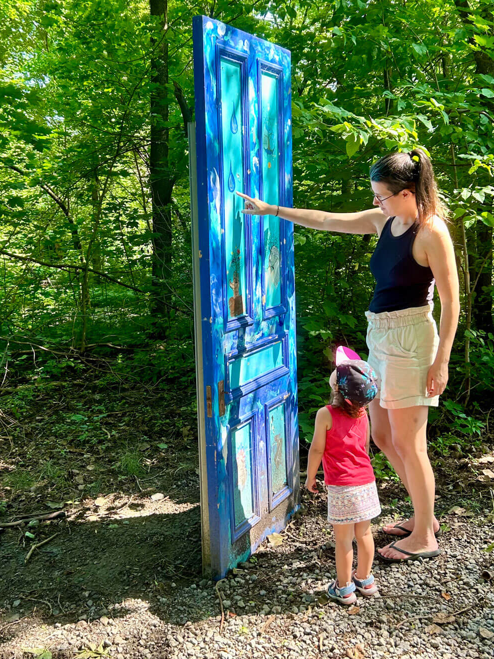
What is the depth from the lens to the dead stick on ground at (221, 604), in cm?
252.0
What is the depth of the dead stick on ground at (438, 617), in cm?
239.6
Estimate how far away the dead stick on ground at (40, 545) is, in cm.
318.2
